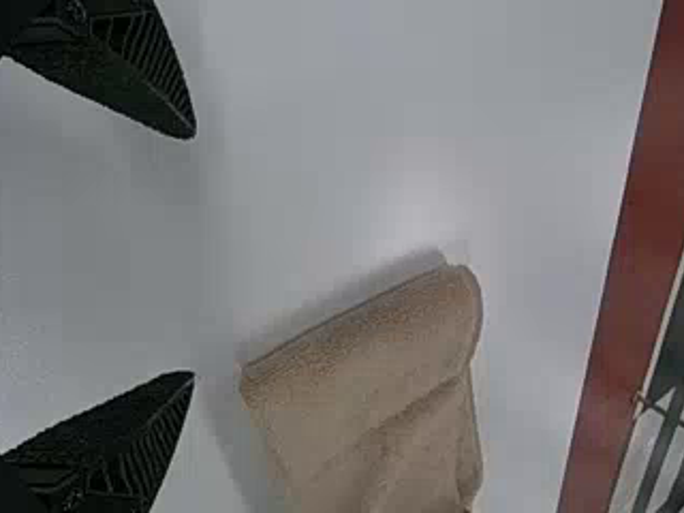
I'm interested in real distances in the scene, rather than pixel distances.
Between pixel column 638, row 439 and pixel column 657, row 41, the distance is 2.9 metres.
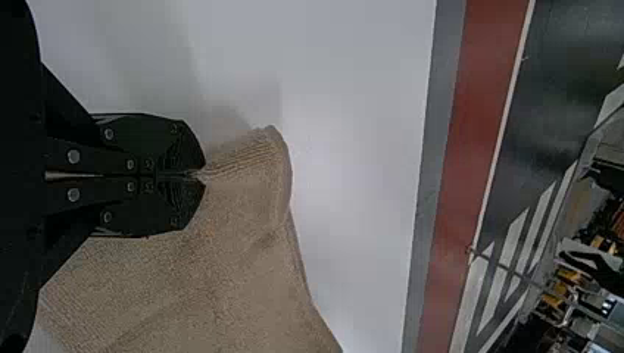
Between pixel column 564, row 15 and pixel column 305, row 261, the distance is 3.5 metres.
